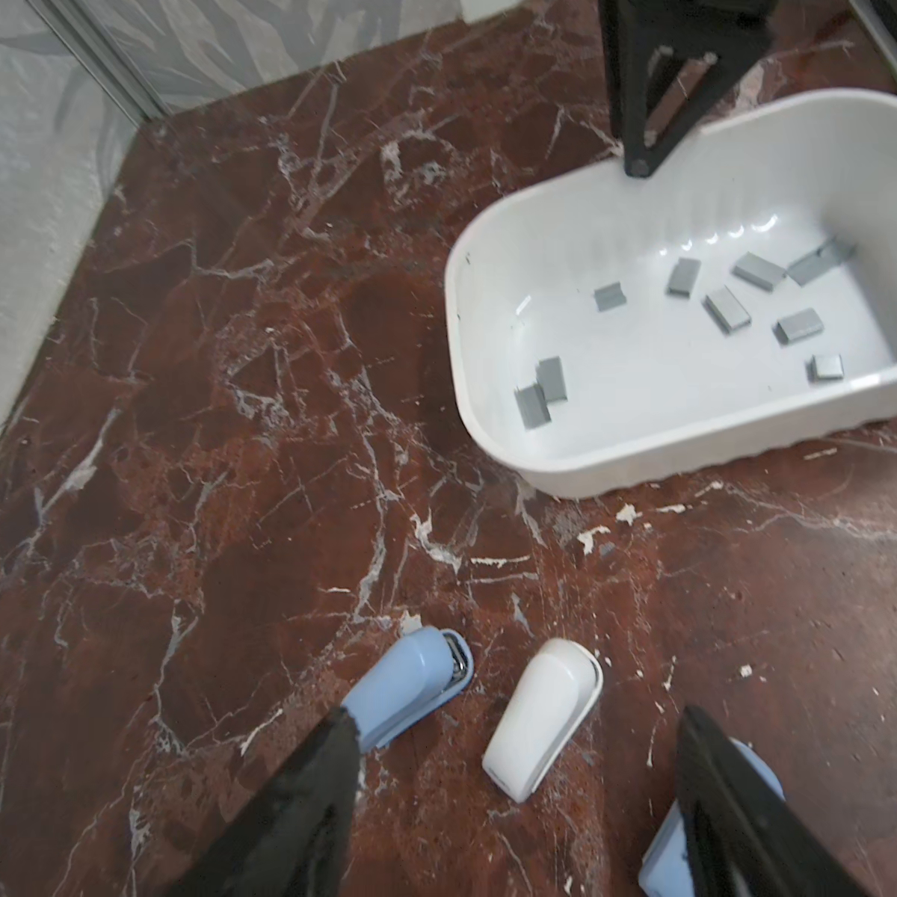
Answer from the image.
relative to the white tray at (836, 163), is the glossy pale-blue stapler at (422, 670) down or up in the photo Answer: down
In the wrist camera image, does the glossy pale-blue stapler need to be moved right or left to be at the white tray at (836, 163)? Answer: right
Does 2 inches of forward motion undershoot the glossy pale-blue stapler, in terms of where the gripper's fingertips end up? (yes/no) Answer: yes
